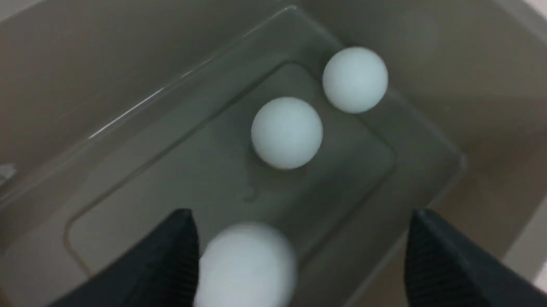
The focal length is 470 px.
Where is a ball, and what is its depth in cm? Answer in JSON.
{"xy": [355, 79], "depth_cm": 28.2}
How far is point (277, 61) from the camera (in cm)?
32.1
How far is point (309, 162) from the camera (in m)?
0.287
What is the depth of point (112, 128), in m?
0.274
